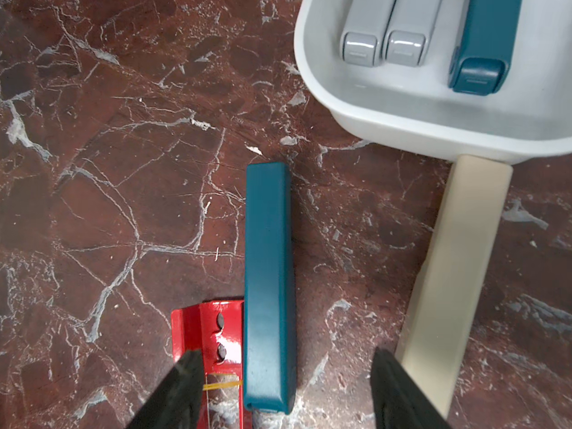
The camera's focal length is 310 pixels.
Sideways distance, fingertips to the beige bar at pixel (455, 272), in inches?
3.5 inches right.
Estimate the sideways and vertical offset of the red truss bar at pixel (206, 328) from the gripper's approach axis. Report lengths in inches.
2.3 inches left / 3.6 inches down.
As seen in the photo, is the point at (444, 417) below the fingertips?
Yes.
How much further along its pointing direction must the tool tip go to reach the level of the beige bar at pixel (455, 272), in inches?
Approximately 2.6 inches.
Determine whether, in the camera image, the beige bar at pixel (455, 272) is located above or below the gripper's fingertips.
Above.
